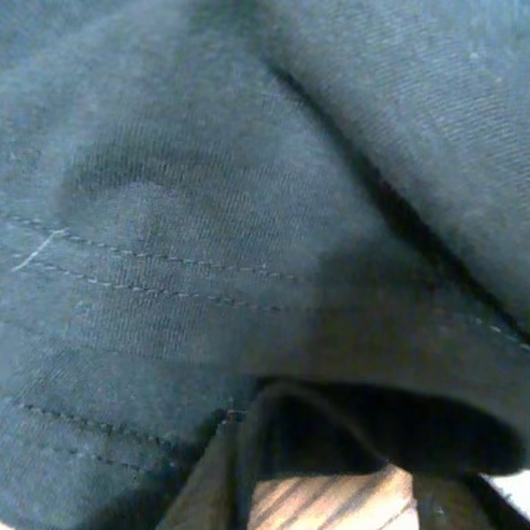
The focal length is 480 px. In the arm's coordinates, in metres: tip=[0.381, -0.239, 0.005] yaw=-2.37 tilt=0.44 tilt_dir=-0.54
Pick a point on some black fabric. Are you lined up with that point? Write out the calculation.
Black fabric: at (437, 200)
Where the gripper would land: (325, 433)
Error right in the image ≈ 0.020 m
Error up in the image ≈ 0.045 m
Image right, in the arm's axes = (cos(yaw), sin(yaw)) = (cos(-2.37), sin(-2.37)) = (-0.717, -0.697)
Image up, in the arm's axes = (-sin(yaw), cos(yaw)) = (0.697, -0.717)
Move = error right × image right + error up × image up = 0.020 × (-0.717, -0.697) + 0.045 × (0.697, -0.717) = (0.017, -0.046) m
New position = tip + move = (0.381, -0.239) + (0.017, -0.046) = (0.398, -0.285) m
Length of the move = √(0.017² + (-0.046)²) = 0.049 m
Lined up (within 0.02 m)? 0.049 ≥ 0.02, so no
